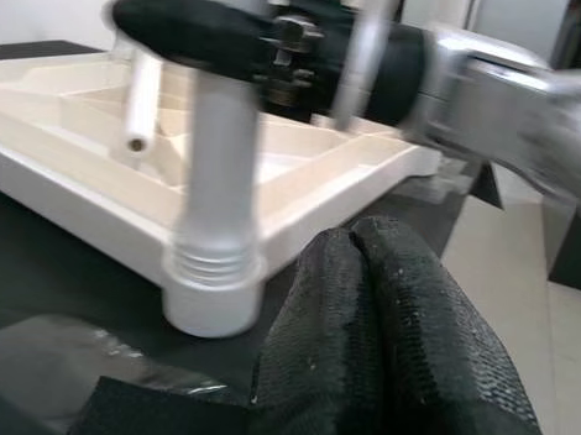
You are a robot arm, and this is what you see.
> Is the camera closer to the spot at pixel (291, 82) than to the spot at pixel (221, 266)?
yes
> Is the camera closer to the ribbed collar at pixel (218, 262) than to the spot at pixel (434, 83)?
no
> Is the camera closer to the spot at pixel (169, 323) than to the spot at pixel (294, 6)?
no
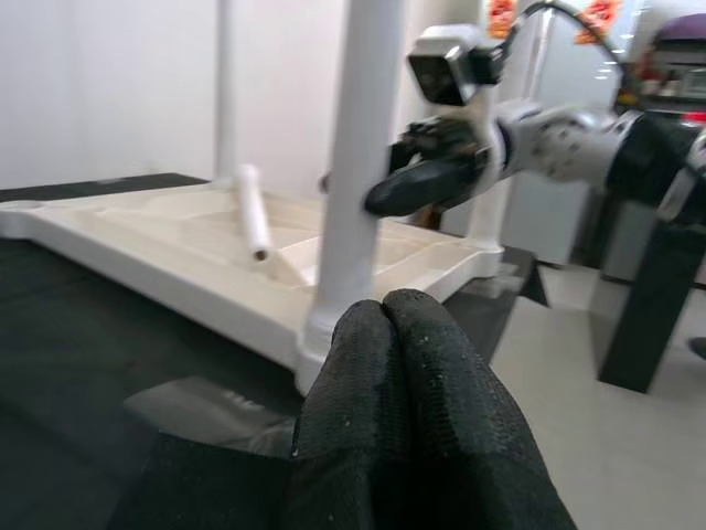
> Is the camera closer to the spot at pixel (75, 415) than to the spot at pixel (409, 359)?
no
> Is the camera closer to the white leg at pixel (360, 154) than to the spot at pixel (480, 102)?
yes
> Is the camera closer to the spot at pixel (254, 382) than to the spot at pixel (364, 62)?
no
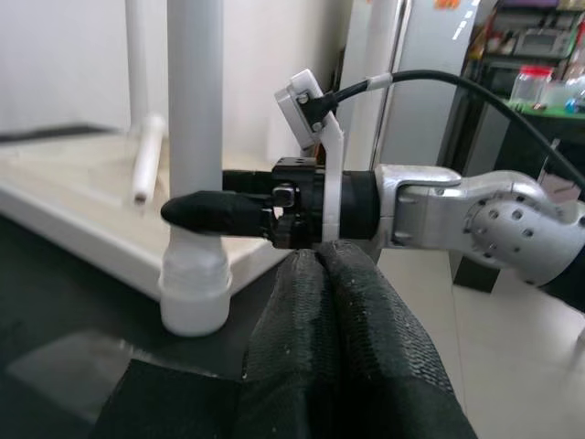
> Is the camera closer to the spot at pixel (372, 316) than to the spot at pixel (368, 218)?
yes
